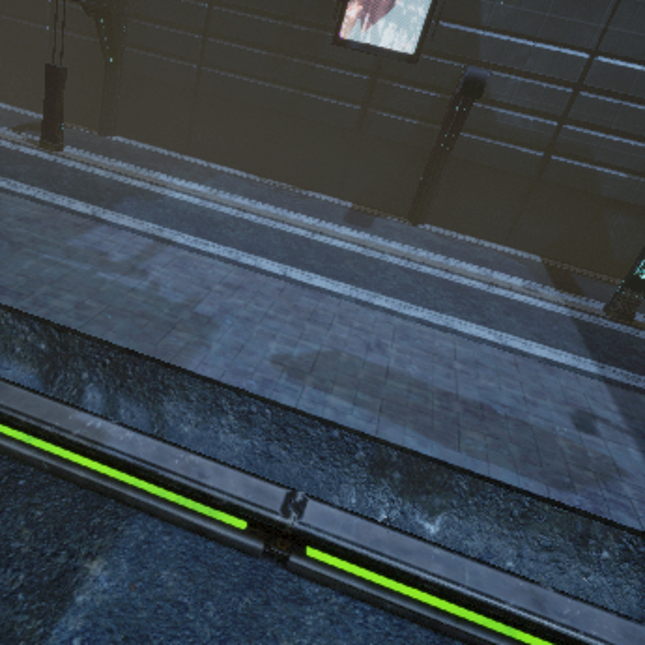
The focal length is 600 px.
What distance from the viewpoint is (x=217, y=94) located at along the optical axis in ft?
71.6

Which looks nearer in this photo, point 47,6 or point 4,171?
point 4,171

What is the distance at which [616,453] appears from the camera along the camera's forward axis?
424 inches

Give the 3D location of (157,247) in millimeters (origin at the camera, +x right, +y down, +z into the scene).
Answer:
(-3821, -1702, 13475)

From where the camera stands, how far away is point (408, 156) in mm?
21923

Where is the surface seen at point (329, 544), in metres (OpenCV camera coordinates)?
(0.06, 2.76, 7.32)

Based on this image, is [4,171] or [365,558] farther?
[4,171]

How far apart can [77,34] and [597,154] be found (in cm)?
1822

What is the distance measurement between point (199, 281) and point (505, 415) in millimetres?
6358

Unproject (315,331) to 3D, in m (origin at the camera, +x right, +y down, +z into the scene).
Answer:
(-0.22, 0.21, 11.75)

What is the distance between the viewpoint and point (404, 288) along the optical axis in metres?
15.5

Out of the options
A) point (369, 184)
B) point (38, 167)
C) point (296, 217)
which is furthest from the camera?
point (369, 184)

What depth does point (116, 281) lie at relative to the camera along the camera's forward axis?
11.3 m

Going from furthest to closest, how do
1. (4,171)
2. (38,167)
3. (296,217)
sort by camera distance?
(296,217) > (38,167) > (4,171)

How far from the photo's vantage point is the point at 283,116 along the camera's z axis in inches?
866

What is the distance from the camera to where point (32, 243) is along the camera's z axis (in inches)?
462

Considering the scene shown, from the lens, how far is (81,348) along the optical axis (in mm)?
9195

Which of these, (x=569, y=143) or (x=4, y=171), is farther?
(x=569, y=143)

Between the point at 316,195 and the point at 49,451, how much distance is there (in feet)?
53.2

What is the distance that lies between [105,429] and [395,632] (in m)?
4.52

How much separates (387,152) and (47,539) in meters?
18.3

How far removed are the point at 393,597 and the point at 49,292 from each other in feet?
24.4

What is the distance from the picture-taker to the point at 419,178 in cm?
2213
